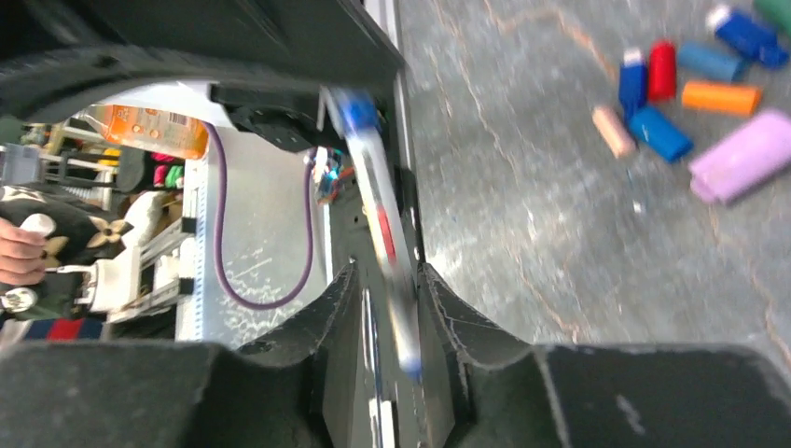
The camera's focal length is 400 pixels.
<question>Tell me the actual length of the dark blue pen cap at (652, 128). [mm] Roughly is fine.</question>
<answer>Approximately 33 mm</answer>
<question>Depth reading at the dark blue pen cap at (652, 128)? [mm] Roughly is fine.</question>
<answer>Approximately 217 mm</answer>
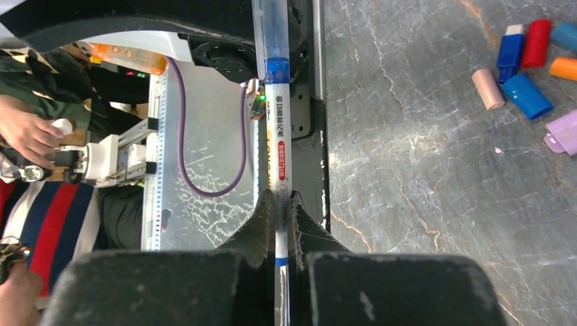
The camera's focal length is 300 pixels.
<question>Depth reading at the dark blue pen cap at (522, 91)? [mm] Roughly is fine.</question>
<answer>Approximately 200 mm</answer>
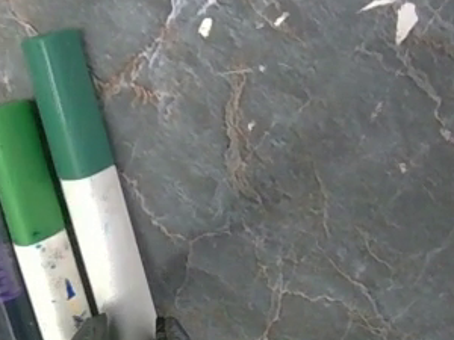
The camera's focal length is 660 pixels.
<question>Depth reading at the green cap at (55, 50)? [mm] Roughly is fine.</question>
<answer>Approximately 134 mm</answer>
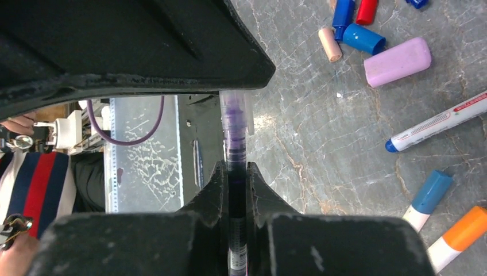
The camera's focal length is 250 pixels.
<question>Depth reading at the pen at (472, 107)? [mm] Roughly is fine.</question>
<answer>Approximately 153 mm</answer>
